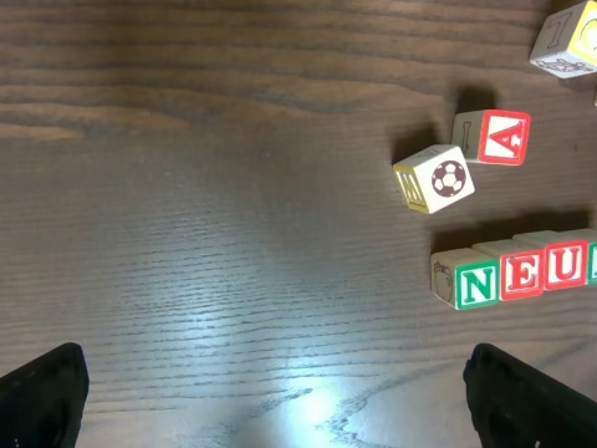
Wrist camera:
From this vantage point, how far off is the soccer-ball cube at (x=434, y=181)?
23.6cm.
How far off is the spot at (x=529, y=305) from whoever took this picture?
30.1cm.
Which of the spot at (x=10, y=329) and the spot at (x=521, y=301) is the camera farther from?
The spot at (x=521, y=301).
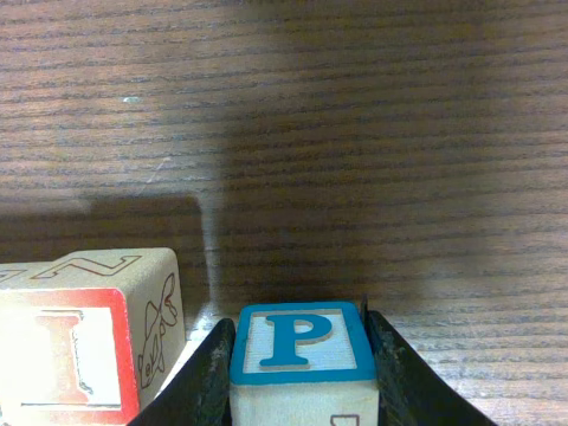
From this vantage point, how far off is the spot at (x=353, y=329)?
8.4cm.
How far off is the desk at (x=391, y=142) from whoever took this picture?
9.7cm.
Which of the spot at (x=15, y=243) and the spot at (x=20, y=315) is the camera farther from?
The spot at (x=15, y=243).
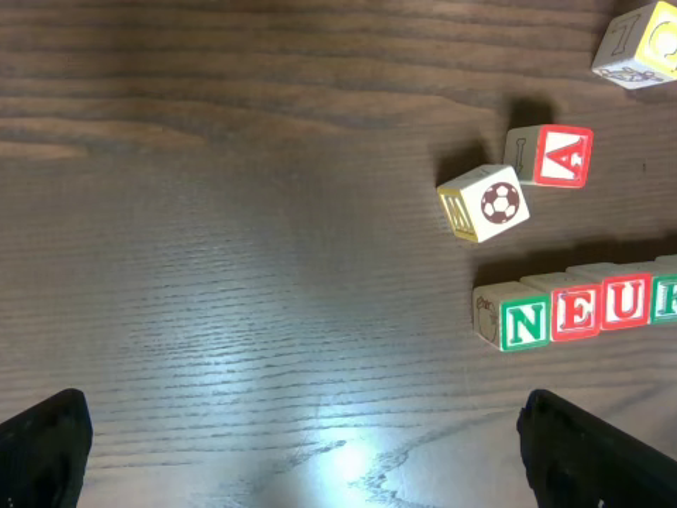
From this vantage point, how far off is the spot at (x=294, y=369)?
26.4cm.
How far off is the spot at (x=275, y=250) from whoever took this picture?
25.0cm.
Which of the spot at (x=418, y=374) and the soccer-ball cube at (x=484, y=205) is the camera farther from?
The spot at (x=418, y=374).
